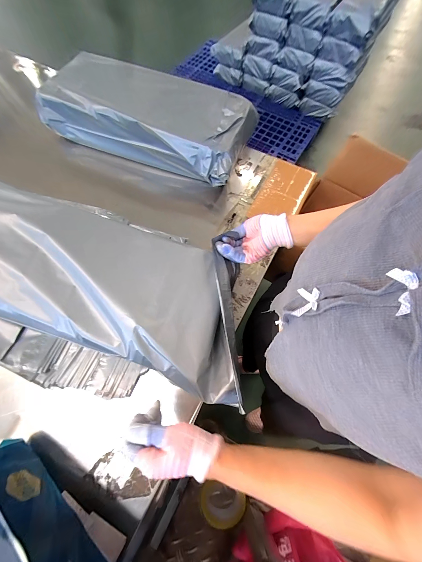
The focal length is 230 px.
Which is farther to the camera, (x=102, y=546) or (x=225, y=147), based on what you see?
(x=225, y=147)

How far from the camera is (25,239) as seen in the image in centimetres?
41.8

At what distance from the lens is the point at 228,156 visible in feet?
1.93

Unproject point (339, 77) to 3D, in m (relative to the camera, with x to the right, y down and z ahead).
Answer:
(0.742, -1.175, 1.412)

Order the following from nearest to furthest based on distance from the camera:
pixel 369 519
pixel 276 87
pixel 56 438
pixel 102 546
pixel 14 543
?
pixel 369 519, pixel 14 543, pixel 102 546, pixel 56 438, pixel 276 87

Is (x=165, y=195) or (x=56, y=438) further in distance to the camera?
(x=165, y=195)

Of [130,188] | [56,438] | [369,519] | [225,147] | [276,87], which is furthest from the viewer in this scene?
[276,87]

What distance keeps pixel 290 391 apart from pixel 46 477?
1.403 ft

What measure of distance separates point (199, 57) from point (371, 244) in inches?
93.62

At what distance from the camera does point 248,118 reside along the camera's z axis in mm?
633

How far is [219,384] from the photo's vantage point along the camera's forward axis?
1.246ft

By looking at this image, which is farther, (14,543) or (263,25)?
(263,25)

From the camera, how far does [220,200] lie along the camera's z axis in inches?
26.24

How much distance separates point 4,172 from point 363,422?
1.11 metres

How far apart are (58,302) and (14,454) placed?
10.16 inches

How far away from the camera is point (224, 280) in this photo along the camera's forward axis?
0.44 meters

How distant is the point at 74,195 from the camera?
0.70m

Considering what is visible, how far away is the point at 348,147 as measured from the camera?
59.0 cm

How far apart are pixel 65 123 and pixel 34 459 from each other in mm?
776

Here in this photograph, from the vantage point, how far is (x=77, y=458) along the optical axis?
1.380ft

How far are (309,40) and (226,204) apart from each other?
1.41 meters

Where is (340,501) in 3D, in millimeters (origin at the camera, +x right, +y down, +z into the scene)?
(138, 236, 234)

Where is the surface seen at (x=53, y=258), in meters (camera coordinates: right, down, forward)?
(-0.275, -0.037, 0.407)
